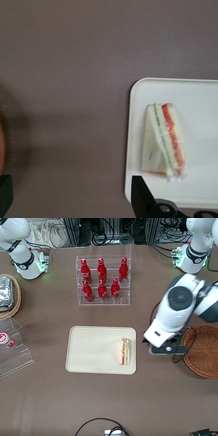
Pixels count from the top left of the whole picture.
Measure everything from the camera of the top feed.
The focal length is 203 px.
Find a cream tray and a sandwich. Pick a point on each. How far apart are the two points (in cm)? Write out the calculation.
Cream tray: at (212, 116), depth ≈ 40.9 cm
Sandwich: at (163, 141), depth ≈ 39.3 cm
Difference across the image ≈ 11.7 cm
Depth difference = 40.9 - 39.3 = 1.6 cm
Distance = sqrt(difference across the image^2 + depth difference^2) = sqrt(11.7^2 + 1.6^2) = 11.8 cm
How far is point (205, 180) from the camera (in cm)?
42.4
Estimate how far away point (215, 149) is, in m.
0.42
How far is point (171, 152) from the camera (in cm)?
38.7
